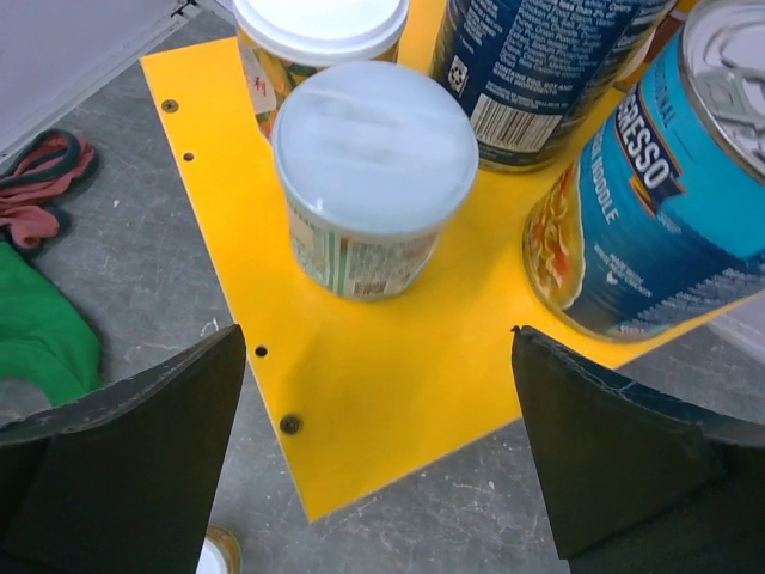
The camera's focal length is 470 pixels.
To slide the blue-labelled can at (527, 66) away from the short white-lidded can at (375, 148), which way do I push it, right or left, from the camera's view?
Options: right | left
right
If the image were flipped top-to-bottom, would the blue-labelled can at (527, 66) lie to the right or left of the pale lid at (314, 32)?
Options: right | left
right
